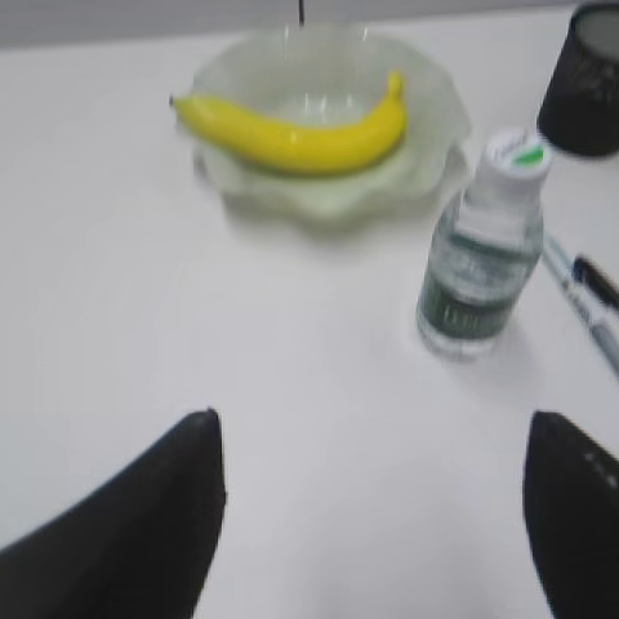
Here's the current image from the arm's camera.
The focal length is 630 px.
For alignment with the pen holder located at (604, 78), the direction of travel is right.
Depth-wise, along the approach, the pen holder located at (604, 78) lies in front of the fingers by 386mm.
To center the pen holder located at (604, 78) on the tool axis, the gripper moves 173mm right and 47mm up.
